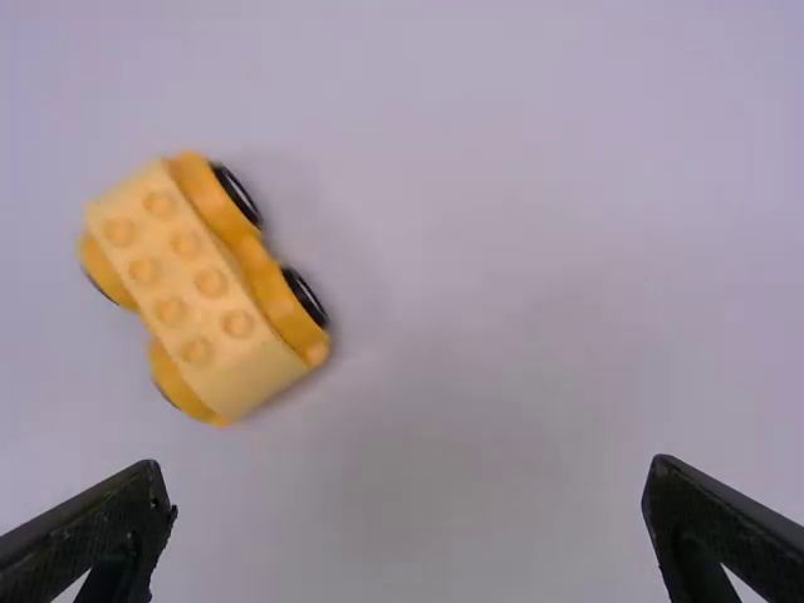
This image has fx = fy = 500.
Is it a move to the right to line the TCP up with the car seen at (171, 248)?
No.

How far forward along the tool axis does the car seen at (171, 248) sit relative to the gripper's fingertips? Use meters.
0.083

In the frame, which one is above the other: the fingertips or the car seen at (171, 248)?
The car seen at (171, 248).

